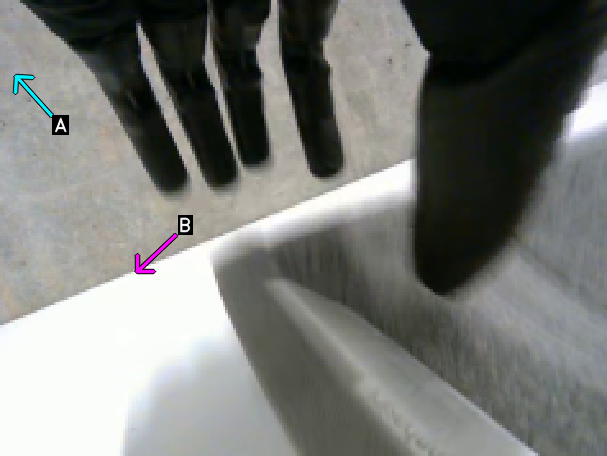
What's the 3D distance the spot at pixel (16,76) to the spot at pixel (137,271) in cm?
24.7 cm.
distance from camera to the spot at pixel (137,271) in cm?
46.4 cm.
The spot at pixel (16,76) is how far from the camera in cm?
39.9 cm.
